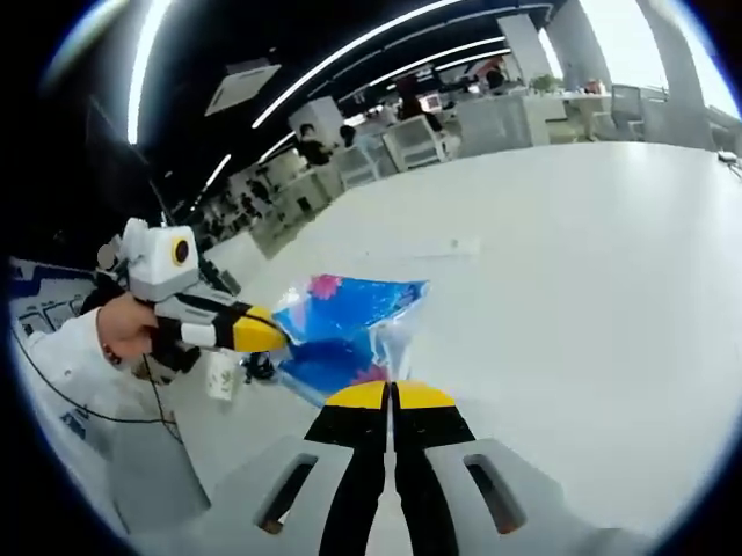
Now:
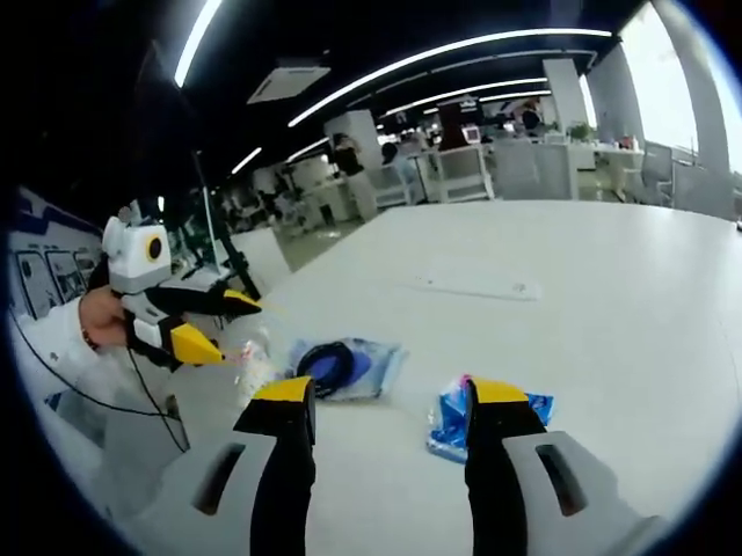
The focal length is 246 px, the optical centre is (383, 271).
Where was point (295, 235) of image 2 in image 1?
[277, 232]
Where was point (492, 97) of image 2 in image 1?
[450, 64]
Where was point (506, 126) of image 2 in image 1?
[470, 89]
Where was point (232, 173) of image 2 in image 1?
[207, 185]
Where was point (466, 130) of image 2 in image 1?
[426, 99]
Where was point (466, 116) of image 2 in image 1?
[425, 85]
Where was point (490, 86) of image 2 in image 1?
[447, 53]
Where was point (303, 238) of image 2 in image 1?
[285, 233]
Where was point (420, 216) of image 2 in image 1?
[373, 191]
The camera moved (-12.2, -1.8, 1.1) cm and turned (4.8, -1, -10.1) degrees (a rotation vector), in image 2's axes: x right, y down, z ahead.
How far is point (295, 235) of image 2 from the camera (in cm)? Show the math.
Same point in image 1: (277, 232)
Lens distortion: too large to triangulate
Estimated depth ≈ 469.7 cm
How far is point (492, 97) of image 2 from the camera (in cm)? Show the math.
Same point in image 1: (450, 64)
Lens distortion: too large to triangulate
Estimated depth ≈ 420.1 cm
